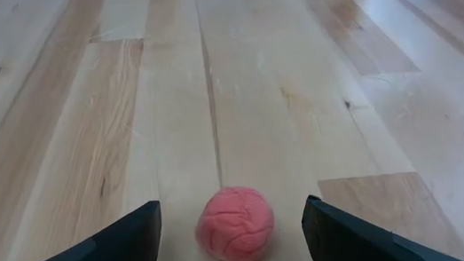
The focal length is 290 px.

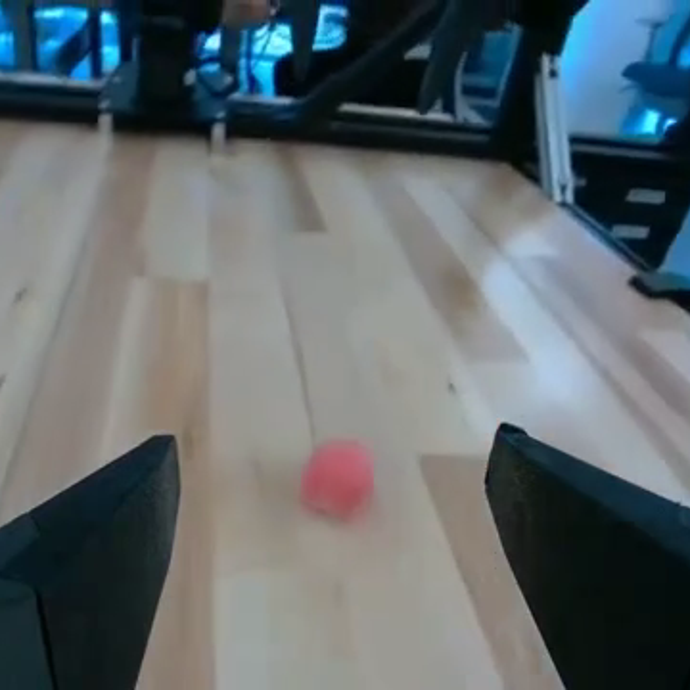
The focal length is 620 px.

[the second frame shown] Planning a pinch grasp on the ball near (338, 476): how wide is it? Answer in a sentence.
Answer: Measured across, the ball near (338, 476) comes to 2.7 cm.
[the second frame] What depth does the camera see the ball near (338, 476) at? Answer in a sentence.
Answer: The distance from the camera to the ball near (338, 476) is 23.2 cm.
